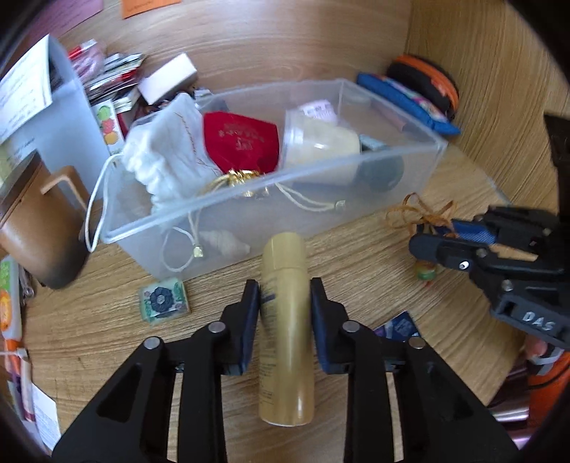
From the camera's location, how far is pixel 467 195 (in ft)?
0.735

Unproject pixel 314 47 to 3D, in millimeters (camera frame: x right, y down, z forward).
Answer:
(51, -317, 279)

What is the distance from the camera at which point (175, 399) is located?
0.094 meters

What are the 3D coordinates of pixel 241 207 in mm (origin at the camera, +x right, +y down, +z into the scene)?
(-22, -12, 111)

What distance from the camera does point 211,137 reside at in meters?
0.175

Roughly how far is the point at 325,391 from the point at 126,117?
12.37 inches

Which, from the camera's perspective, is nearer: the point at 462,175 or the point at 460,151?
the point at 462,175

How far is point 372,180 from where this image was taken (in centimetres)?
14.4

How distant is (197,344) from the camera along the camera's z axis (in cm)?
6.6

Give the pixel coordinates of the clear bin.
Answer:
[249, 199]

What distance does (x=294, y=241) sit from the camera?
122 mm

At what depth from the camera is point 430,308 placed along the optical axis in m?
0.138

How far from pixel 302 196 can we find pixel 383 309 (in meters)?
0.099

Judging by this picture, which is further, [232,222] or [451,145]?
[451,145]

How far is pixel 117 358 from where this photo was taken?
106 millimetres

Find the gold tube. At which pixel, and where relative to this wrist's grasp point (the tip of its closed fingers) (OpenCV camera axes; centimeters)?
(285, 321), offset (0.0, 0.6, -3.7)

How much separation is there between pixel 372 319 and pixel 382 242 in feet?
0.230

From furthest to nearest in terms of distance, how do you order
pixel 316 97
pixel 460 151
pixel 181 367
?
pixel 460 151 > pixel 316 97 > pixel 181 367

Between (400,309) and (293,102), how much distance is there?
0.794 ft
